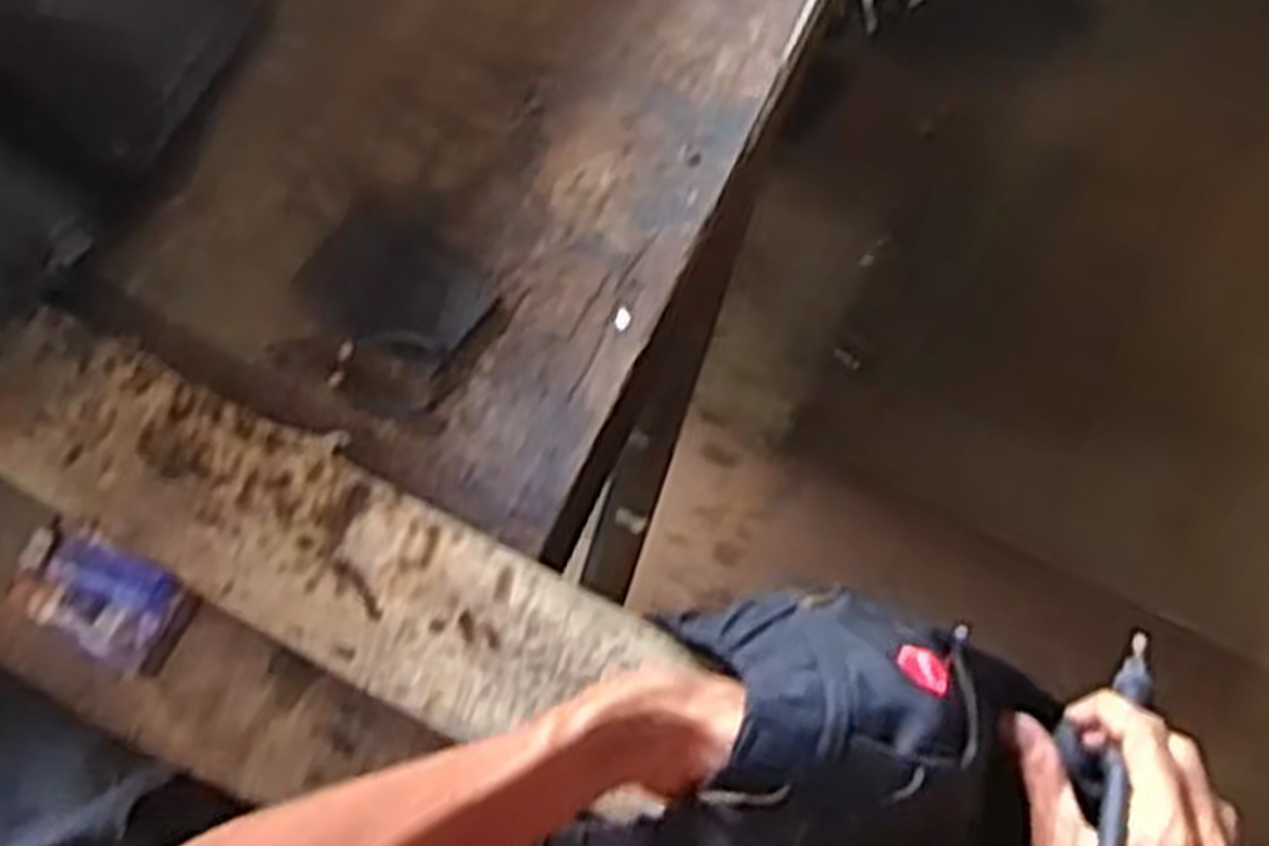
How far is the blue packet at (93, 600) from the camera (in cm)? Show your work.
Opposite edges: (20, 556), (178, 631)
Real size ≈ 9.8 cm
Size in the image = √((178 − 20)² + (631 − 556)²) = 175 px
Focal length ≈ 1320 px
Distance = focal length × real size ÷ size in the image = 1320 × 9.8 ÷ 175 = 73.9 cm
